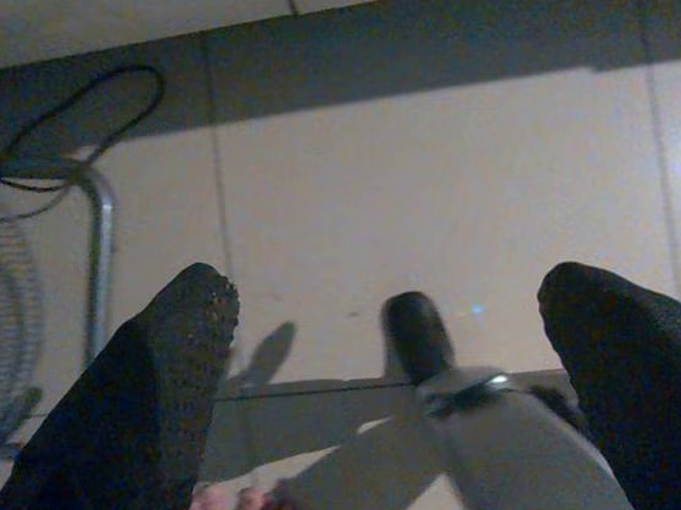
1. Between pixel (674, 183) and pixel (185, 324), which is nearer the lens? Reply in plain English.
From the camera's viewpoint, the closer of pixel (185, 324) and pixel (674, 183) is pixel (185, 324).
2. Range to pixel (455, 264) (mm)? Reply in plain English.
The camera is separated from pixel (455, 264) by 617 mm.
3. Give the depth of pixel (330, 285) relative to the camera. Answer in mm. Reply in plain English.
The camera sees pixel (330, 285) at a depth of 641 mm.
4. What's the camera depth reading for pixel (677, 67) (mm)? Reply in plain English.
Pixel (677, 67) has a depth from the camera of 580 mm.
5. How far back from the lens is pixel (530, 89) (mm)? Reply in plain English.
In this image, the depth of pixel (530, 89) is roughly 605 mm.
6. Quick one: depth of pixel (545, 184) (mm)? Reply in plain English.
The distance between the lens and pixel (545, 184) is 603 mm.
